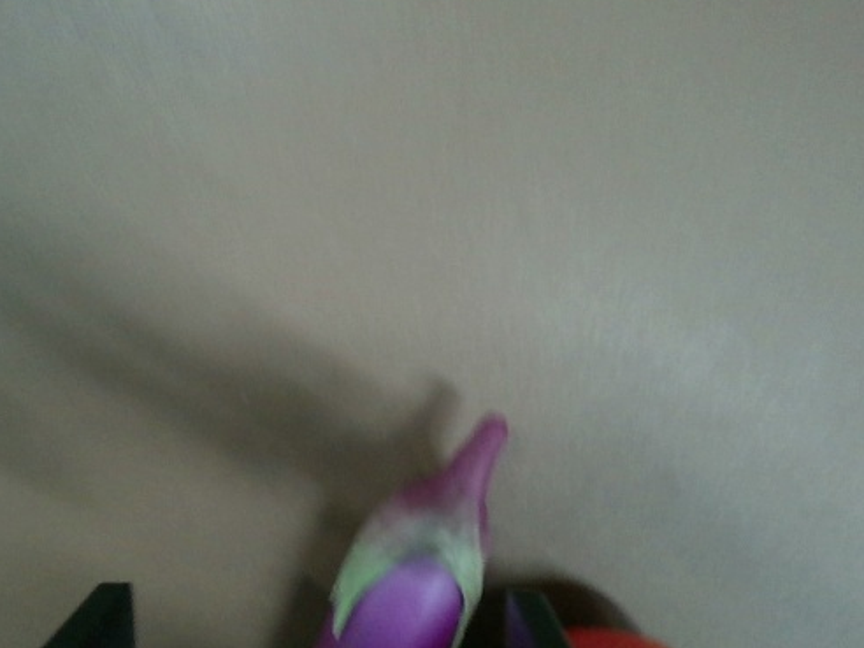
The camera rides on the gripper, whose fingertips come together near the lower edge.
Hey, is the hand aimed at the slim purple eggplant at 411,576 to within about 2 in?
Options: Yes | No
Yes
